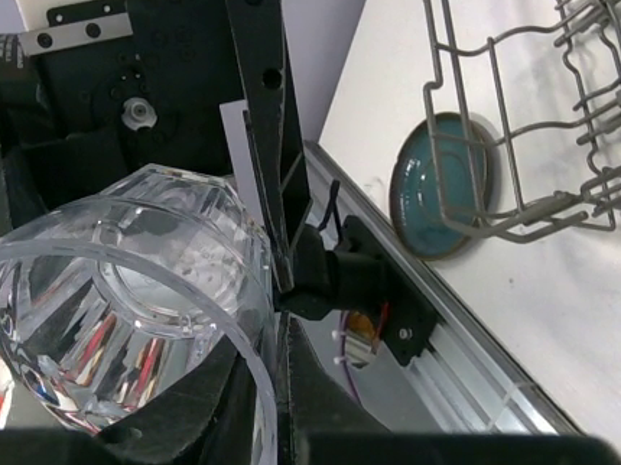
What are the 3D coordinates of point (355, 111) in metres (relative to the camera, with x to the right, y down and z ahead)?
(0.056, -0.150, 0.720)

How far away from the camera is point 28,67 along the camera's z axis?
230 millimetres

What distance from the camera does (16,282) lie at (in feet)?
0.49

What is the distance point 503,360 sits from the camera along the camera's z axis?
18.19 inches

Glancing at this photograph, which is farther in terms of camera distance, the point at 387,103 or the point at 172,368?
the point at 387,103

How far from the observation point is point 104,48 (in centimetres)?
23.7

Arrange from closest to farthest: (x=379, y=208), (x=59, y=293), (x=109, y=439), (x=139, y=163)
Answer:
(x=109, y=439), (x=59, y=293), (x=139, y=163), (x=379, y=208)

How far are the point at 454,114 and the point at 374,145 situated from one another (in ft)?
0.49

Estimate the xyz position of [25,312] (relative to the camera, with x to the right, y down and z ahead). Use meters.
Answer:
(-0.079, 0.022, 0.153)

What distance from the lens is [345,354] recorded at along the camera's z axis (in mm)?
652

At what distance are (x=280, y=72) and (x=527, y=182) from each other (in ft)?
0.99

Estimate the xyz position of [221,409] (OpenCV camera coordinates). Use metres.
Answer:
(-0.013, 0.026, 0.083)

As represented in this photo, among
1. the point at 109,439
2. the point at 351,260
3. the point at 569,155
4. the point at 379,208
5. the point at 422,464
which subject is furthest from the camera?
the point at 379,208

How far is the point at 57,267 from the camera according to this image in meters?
0.16

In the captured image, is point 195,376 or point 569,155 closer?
point 195,376

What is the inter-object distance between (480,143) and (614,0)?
0.428ft

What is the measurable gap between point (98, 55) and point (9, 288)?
126mm

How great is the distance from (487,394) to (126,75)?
14.82 inches

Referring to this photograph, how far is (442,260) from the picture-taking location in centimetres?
54.3

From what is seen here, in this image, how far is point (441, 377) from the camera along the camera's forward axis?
20.48 inches

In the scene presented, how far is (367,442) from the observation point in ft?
0.11

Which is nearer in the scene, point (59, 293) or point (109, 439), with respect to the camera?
point (109, 439)

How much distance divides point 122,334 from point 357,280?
422 millimetres
